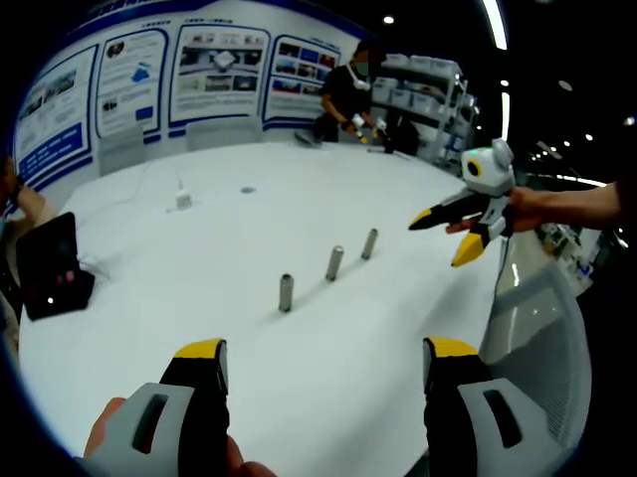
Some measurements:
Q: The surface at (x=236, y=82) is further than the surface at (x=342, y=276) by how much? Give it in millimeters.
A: ~1186 mm.
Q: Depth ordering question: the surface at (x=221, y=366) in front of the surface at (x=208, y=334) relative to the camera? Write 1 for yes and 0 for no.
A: 1
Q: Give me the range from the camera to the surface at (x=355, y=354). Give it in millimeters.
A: ~219 mm.
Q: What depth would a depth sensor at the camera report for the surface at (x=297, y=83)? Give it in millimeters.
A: ~1923 mm.
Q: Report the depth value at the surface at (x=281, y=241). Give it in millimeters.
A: ~364 mm.
